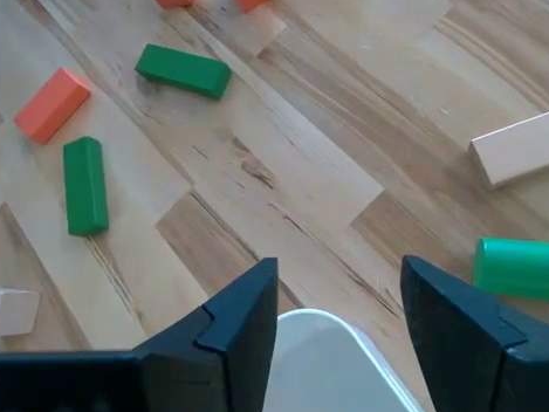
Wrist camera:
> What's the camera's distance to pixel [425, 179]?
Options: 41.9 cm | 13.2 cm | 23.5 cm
23.5 cm
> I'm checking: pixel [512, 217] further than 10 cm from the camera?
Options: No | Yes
Yes
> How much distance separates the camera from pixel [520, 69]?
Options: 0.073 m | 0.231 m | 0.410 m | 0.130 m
0.231 m
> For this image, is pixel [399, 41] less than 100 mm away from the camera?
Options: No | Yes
No
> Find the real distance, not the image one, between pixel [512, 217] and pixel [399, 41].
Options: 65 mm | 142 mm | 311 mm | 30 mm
142 mm
